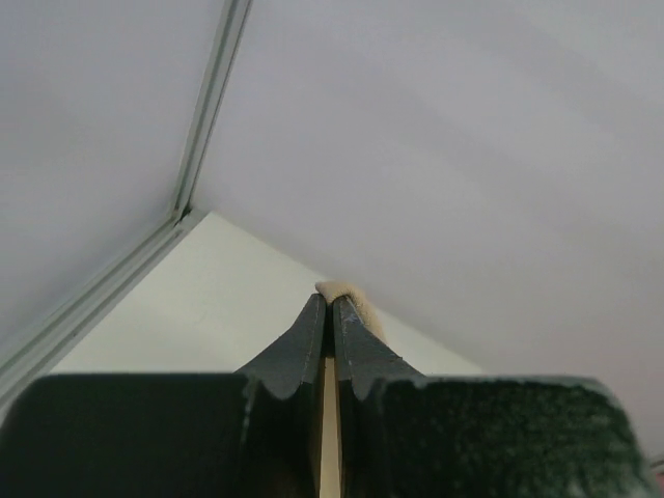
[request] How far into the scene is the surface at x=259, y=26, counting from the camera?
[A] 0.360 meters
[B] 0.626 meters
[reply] B
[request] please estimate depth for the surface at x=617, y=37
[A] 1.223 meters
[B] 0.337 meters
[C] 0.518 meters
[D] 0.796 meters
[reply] C
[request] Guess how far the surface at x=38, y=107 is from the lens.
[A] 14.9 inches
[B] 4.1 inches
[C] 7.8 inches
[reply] A
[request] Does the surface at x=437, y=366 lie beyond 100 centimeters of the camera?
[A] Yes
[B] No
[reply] B
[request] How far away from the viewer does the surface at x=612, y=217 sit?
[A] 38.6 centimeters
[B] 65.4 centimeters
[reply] B
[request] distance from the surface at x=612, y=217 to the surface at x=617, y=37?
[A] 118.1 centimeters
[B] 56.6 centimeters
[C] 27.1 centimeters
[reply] C
